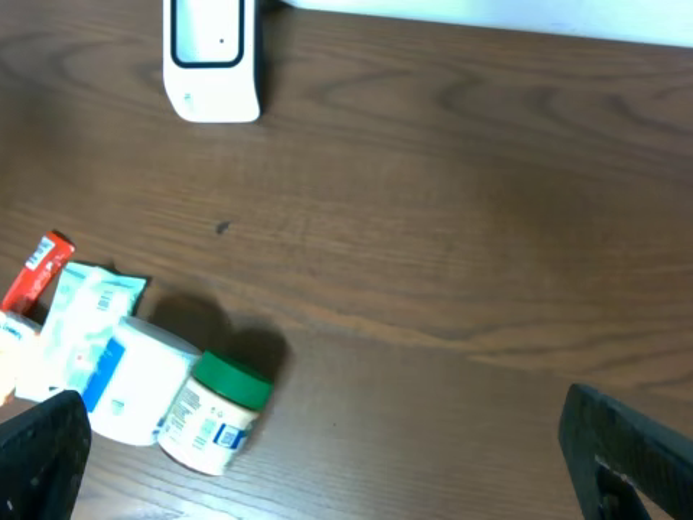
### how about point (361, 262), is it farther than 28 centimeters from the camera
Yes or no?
Yes

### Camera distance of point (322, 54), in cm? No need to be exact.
Approximately 51 centimeters

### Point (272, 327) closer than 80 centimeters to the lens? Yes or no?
Yes

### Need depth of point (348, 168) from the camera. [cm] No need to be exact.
Approximately 48 centimeters

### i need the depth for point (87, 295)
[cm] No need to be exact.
Approximately 43 centimeters

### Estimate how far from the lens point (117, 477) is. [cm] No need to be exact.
Approximately 41 centimeters

